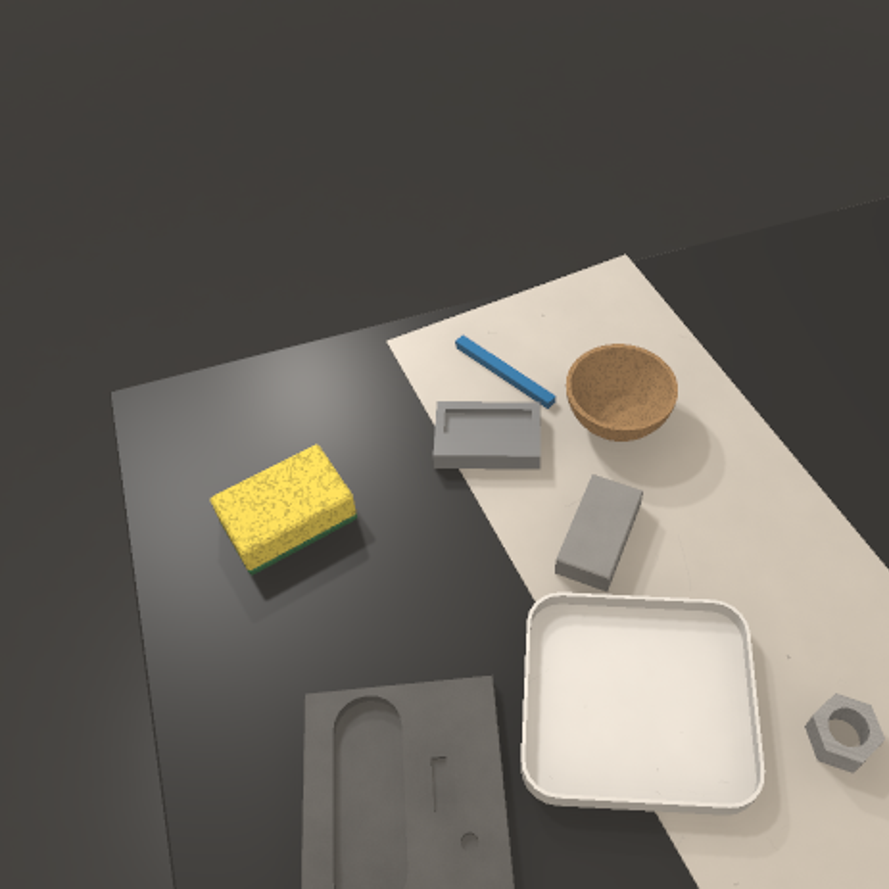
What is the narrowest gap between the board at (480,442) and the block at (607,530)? approximately 4.1cm
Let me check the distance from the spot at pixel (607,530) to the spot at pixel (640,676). approximately 10.3cm
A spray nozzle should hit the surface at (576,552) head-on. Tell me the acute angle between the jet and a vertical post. approximately 0°
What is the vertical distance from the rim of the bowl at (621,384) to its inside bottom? approximately 3.4cm
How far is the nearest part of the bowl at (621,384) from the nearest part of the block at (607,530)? approximately 3.2cm
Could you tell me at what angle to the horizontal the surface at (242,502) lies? approximately 0°
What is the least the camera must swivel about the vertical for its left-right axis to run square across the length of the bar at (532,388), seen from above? approximately 43°
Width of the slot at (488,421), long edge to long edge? approximately 2.3cm
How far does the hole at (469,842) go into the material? approximately 0.4cm
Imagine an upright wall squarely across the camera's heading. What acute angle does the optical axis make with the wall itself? approximately 36°
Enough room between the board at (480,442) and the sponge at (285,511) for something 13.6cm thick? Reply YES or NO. NO
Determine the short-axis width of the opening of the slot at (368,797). approximately 4.3cm
